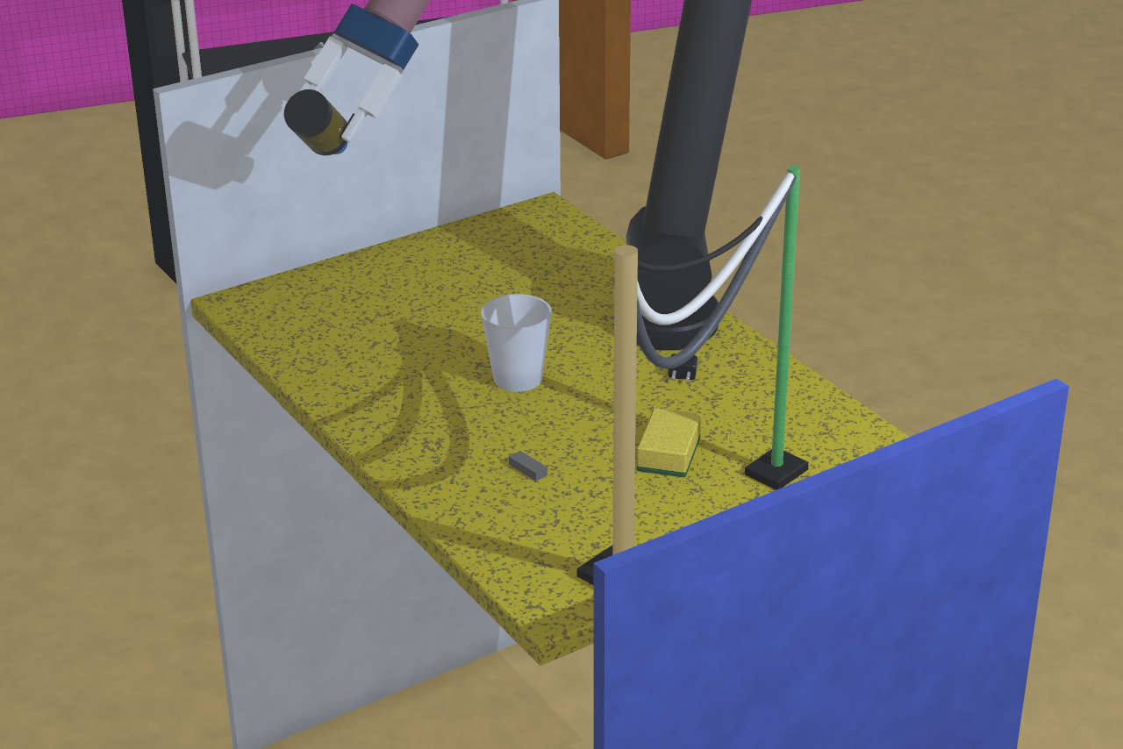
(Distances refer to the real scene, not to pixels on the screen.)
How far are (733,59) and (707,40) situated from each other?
0.152ft

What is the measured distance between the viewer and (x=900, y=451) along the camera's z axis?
2.20 meters

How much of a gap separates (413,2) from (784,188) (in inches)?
24.89

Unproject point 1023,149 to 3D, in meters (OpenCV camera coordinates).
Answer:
(1.189, -0.579, 5.266)

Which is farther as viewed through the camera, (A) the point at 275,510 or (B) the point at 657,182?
(A) the point at 275,510

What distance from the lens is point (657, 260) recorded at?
2698 mm

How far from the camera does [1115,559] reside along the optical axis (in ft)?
12.37

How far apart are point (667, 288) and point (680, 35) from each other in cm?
34.3

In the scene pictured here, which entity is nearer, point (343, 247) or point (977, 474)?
point (977, 474)

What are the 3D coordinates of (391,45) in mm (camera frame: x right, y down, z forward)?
(-218, -424, 2631)

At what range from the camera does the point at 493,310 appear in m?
2.68

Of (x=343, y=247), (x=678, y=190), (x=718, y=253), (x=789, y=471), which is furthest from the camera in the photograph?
(x=343, y=247)

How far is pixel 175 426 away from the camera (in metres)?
4.18

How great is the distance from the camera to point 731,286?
2282 mm

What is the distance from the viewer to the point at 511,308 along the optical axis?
2.69 metres

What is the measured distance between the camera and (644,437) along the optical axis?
8.254 feet

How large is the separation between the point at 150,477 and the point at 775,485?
1.88 m
